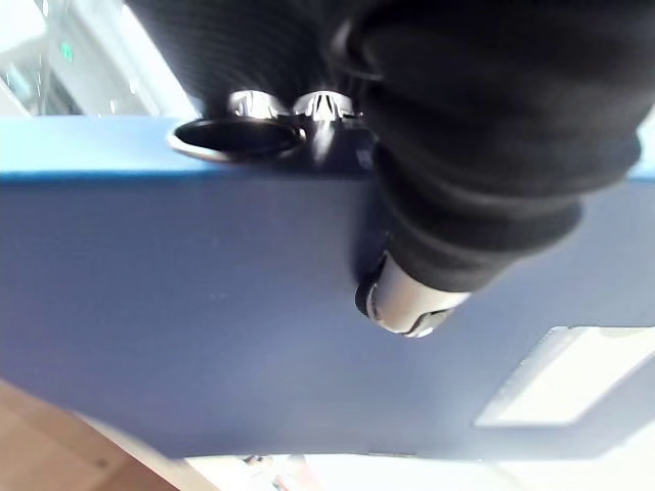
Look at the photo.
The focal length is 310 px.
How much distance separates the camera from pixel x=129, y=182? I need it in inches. That's 3.3 inches.
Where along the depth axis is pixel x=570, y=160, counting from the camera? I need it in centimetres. About 4.8 centimetres from the camera.
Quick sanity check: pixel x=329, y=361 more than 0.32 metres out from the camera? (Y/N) N
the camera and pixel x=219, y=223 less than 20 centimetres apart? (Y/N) Y
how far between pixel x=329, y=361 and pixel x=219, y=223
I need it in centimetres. The distance is about 8.3 centimetres.
